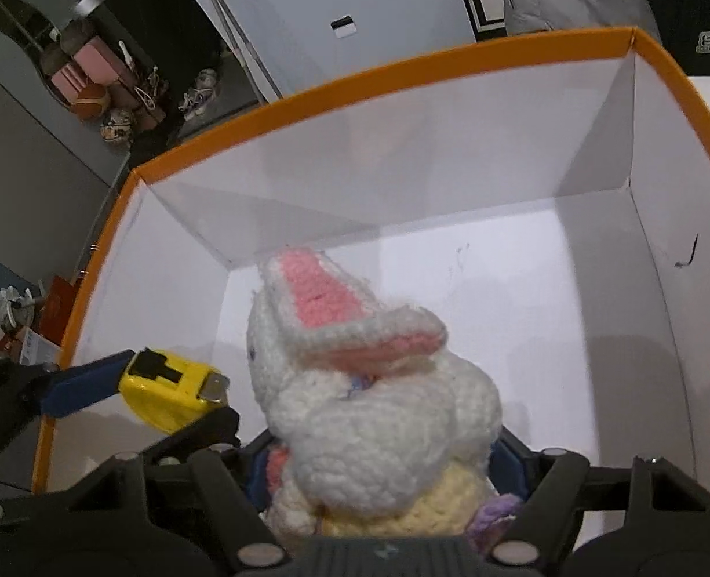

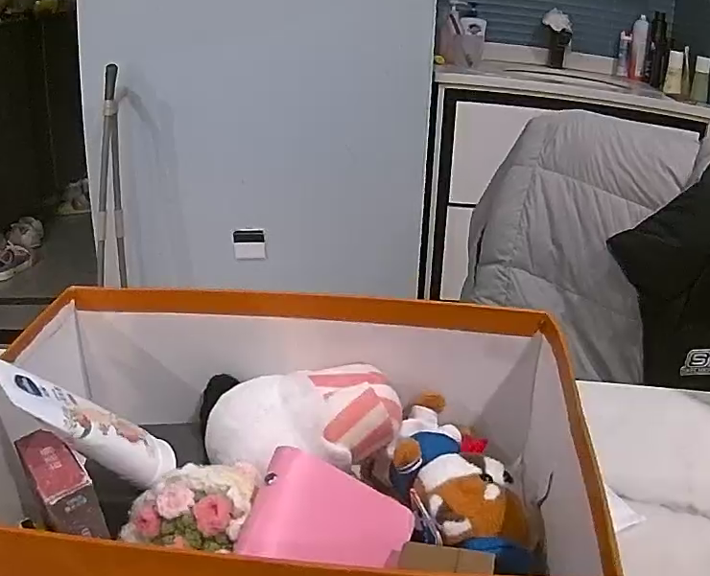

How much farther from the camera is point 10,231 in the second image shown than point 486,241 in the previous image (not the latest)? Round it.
101 inches
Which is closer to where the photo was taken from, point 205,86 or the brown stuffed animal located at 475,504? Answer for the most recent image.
the brown stuffed animal located at 475,504
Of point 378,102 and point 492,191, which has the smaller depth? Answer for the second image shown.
point 492,191
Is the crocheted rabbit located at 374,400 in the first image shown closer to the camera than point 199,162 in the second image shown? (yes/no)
yes
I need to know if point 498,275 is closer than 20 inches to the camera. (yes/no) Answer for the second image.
no
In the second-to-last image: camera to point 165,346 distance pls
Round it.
around 10 inches
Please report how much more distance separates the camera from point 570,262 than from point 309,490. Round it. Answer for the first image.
around 5 inches
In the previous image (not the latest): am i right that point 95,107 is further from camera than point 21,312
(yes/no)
yes
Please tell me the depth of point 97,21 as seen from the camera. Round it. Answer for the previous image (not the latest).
around 72 inches
